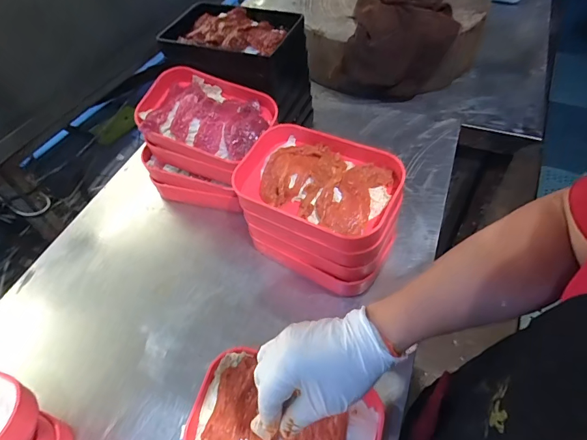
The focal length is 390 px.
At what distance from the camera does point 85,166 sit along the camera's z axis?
4.801ft

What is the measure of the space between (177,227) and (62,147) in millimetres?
1155

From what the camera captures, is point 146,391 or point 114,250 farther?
point 114,250

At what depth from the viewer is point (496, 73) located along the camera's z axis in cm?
78.5

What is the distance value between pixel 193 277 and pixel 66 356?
0.596 ft

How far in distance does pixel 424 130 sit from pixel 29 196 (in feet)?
3.555

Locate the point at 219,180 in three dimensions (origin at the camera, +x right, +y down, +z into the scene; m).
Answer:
(-0.106, -0.057, 0.554)

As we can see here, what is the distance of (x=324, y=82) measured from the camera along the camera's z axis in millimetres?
775

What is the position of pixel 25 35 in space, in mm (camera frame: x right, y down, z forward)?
(-1042, -717, 1500)

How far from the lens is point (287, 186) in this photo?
456 mm

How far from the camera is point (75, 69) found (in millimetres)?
1387

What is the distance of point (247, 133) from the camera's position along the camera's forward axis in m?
0.518

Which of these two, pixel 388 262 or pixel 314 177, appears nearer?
pixel 314 177

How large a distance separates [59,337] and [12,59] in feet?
4.932

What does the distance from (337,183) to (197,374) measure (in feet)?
0.903

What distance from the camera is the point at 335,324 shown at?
13.20 inches

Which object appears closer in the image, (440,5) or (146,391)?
(146,391)

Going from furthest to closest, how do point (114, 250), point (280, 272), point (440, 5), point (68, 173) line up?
point (68, 173) > point (440, 5) > point (114, 250) > point (280, 272)

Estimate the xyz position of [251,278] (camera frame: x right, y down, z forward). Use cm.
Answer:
(-5.8, 7.9, 52.7)

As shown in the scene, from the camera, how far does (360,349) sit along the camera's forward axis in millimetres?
309

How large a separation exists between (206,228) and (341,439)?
34.6cm

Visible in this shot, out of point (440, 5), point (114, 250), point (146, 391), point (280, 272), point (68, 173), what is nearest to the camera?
point (146, 391)

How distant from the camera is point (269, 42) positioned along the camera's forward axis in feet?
1.722
